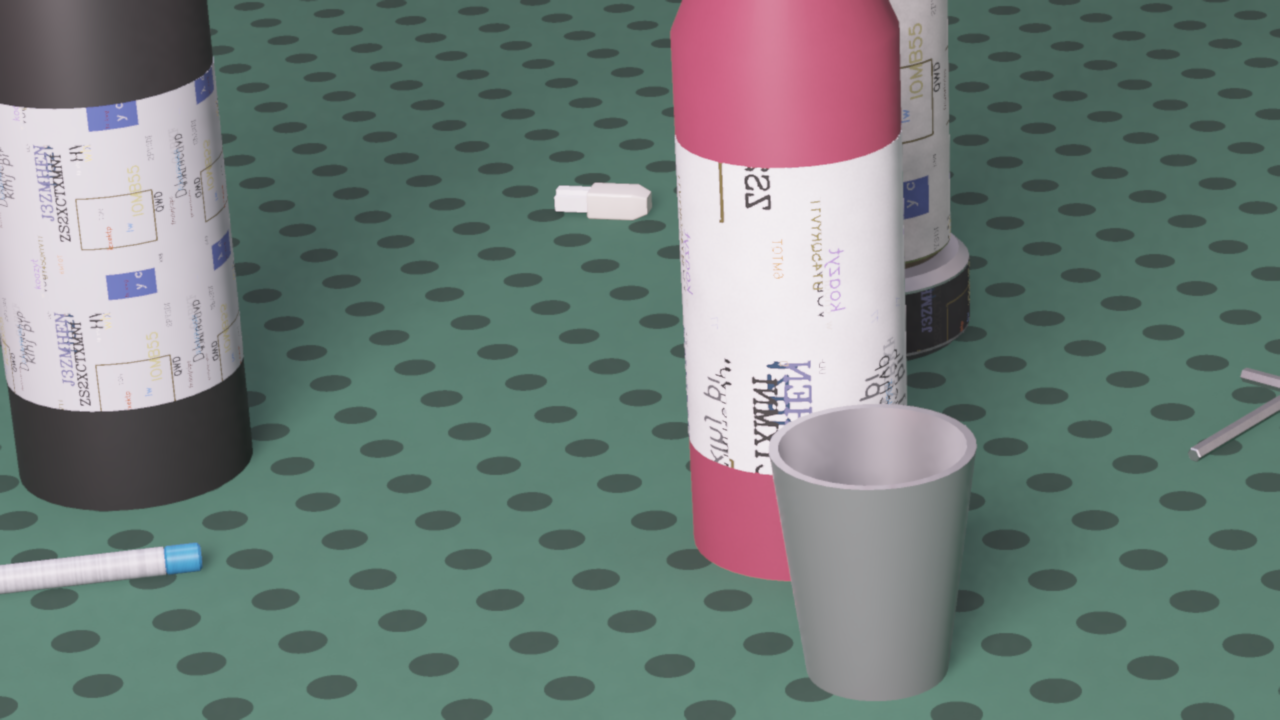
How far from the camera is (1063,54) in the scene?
167.1cm

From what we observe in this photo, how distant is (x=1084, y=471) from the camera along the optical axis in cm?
122.0

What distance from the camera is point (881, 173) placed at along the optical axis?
110.7 cm

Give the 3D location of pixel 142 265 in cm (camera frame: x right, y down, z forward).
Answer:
(-17.7, -3.4, 119.5)

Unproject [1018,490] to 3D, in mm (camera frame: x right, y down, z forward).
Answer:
(136, 47, 1208)

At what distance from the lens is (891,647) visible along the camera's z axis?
3.473 ft

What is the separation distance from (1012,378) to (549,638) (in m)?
0.27

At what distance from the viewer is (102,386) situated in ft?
3.97

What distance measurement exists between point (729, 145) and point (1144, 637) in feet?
0.69

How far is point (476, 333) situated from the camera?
137.0 cm

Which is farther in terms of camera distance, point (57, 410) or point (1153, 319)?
point (1153, 319)

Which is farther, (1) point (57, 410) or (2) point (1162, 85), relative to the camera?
(2) point (1162, 85)

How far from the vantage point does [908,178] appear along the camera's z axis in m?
1.30

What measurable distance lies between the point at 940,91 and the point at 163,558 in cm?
35.5

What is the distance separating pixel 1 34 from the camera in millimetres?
1164

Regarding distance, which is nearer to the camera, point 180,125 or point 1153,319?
point 180,125

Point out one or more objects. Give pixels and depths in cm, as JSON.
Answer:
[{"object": "plug", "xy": [605, 201], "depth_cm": 148.1}]

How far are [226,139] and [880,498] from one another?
65.9 cm
